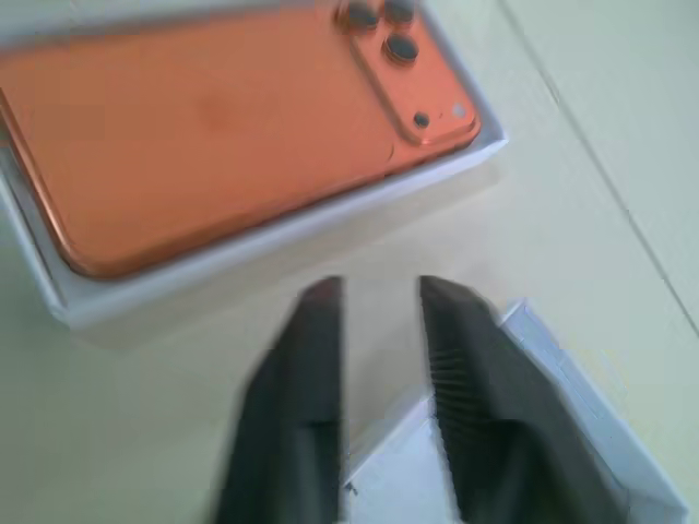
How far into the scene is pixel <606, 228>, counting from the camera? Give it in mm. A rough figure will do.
243mm.
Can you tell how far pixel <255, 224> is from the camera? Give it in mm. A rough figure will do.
148mm.
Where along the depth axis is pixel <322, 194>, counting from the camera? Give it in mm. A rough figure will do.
158mm.
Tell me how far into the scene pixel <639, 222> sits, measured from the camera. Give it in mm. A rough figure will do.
255mm.
